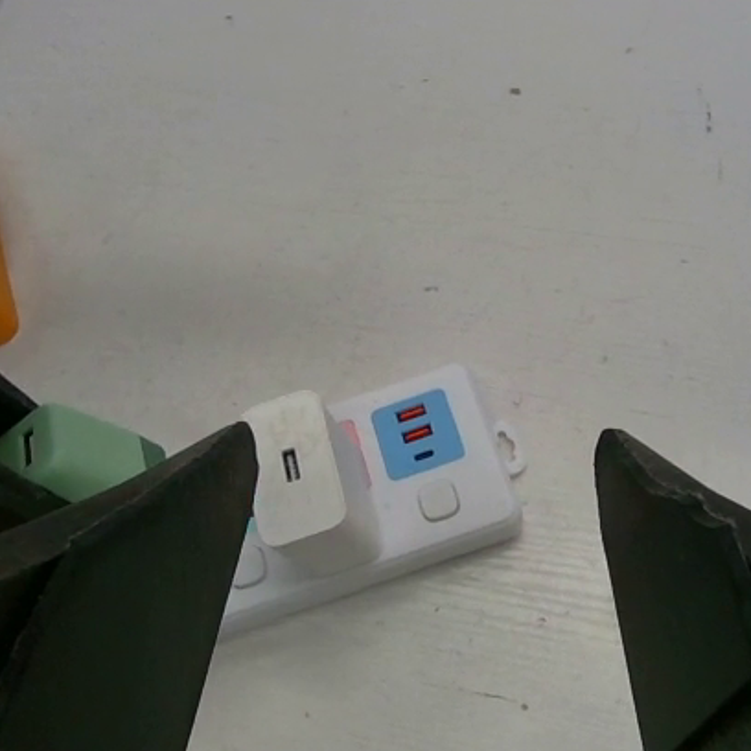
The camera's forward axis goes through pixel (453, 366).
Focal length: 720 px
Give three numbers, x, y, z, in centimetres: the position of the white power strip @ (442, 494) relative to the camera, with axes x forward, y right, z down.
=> (29.7, -0.4, 5.3)
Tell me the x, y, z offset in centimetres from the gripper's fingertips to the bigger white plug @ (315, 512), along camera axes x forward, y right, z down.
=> (9.5, -4.0, 3.3)
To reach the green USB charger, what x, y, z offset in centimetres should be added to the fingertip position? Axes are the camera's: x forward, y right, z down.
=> (5.1, -10.3, 0.6)
